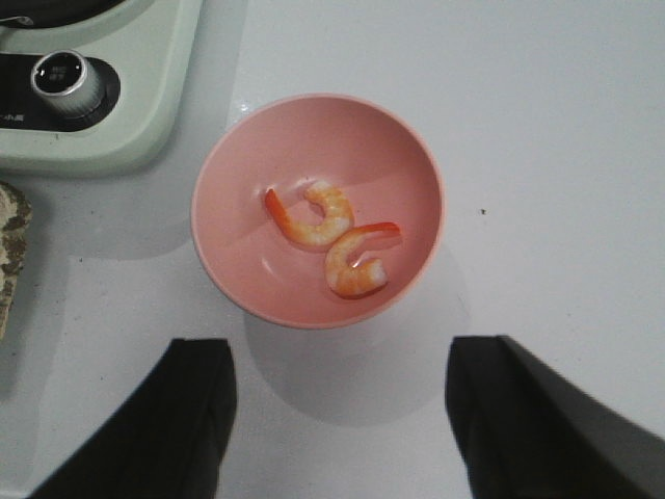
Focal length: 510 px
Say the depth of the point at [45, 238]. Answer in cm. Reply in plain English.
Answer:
The camera is separated from the point at [45, 238] by 33.6 centimetres.
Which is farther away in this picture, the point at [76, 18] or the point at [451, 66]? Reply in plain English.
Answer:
Between the point at [76, 18] and the point at [451, 66], the greater distance from the camera belongs to the point at [451, 66].
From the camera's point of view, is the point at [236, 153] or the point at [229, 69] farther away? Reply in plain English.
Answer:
Between the point at [229, 69] and the point at [236, 153], the one lying at greater depth is the point at [229, 69].
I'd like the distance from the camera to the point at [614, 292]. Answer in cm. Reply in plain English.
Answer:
The range from the camera to the point at [614, 292] is 30.4 centimetres.
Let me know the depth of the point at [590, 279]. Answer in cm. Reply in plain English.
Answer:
The point at [590, 279] has a depth from the camera of 30.8 centimetres.
